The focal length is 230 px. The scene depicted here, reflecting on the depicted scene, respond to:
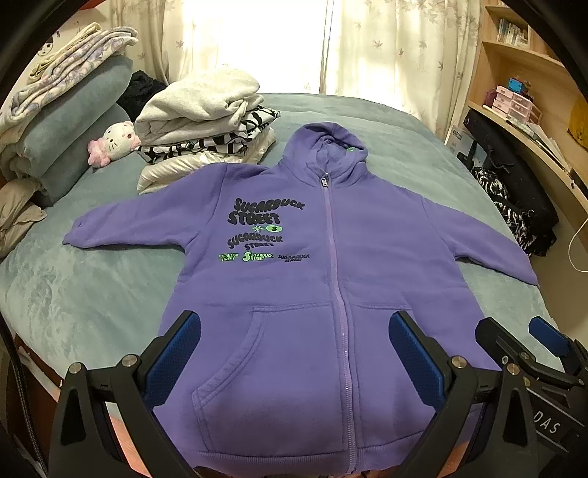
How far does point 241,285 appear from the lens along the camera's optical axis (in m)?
0.310

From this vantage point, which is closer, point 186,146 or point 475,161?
point 186,146

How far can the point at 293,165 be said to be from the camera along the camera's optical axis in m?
0.507

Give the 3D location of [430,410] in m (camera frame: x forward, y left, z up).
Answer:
(0.176, -0.161, -0.188)

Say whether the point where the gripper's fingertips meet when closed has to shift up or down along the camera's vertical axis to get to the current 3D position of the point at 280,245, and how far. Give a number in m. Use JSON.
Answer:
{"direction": "up", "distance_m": 0.042}

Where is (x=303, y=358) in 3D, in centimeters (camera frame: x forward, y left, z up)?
(23.6, -1.3, -12.4)

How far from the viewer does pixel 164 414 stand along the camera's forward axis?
0.173 meters

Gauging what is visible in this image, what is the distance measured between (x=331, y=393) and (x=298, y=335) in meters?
0.082

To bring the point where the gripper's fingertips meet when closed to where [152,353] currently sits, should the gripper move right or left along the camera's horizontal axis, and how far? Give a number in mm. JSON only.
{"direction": "left", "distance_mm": 53}

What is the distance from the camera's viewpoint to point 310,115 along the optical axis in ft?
2.654

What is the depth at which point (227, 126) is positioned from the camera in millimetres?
391

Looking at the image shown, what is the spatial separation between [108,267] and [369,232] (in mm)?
493

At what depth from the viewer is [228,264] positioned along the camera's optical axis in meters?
0.336

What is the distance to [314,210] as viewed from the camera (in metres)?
0.428

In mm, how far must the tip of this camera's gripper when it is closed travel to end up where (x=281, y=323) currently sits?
151

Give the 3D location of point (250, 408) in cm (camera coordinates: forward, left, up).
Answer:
(19.2, 4.4, -16.7)

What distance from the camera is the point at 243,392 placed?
204 mm

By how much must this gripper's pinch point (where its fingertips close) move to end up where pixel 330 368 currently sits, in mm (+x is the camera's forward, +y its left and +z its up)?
(95, -43, -99)

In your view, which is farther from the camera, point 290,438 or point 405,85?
point 405,85

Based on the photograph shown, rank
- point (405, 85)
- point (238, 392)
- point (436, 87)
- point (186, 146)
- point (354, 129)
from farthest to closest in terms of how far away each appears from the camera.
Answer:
1. point (405, 85)
2. point (436, 87)
3. point (354, 129)
4. point (186, 146)
5. point (238, 392)

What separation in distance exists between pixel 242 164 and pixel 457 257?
0.484 metres

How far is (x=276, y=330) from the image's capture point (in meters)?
0.263

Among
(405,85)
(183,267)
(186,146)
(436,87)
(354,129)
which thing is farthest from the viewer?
(405,85)

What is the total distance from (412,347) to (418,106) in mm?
1481

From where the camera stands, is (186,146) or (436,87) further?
(436,87)

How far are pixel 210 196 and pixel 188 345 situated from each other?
0.373m

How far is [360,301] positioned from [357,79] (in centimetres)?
133.0
